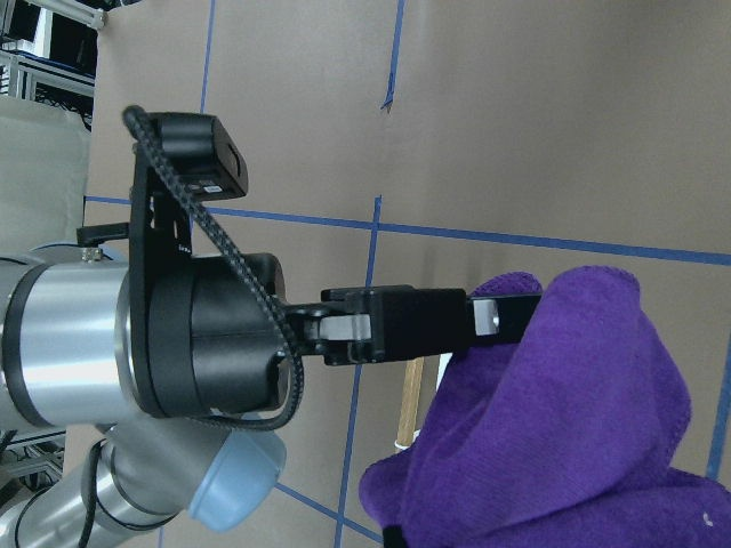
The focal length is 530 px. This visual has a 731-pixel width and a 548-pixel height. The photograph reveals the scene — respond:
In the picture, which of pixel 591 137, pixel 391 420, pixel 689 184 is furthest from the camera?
pixel 391 420

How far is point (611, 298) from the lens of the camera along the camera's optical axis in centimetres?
18.2

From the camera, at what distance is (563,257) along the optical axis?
0.55 meters

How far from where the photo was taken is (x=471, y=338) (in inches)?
9.11

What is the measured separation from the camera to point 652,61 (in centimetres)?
49.9

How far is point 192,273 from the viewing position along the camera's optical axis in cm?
23.9

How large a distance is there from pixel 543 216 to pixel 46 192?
5.158ft

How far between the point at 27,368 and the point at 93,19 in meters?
1.14

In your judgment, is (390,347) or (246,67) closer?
(390,347)

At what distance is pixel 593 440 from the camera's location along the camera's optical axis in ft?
0.56

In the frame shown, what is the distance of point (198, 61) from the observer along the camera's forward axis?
929mm

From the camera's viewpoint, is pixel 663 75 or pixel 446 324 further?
pixel 663 75

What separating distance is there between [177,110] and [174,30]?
0.14 metres

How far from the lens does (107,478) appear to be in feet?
1.26

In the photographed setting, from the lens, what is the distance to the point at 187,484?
352 mm

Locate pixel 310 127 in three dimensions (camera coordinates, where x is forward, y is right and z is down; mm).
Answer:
(766, -82, -210)

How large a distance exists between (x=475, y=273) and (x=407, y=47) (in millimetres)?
301

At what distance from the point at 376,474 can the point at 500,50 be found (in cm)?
53.5

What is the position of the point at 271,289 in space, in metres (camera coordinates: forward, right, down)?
(0.231, -0.042, 0.008)

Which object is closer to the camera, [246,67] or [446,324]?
[446,324]

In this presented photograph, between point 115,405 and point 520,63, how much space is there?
52.7 cm

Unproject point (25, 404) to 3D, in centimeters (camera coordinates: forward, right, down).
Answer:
(23.3, -15.1, 5.9)

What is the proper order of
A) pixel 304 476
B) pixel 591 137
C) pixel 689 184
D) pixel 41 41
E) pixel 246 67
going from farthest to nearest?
pixel 41 41 → pixel 246 67 → pixel 304 476 → pixel 591 137 → pixel 689 184
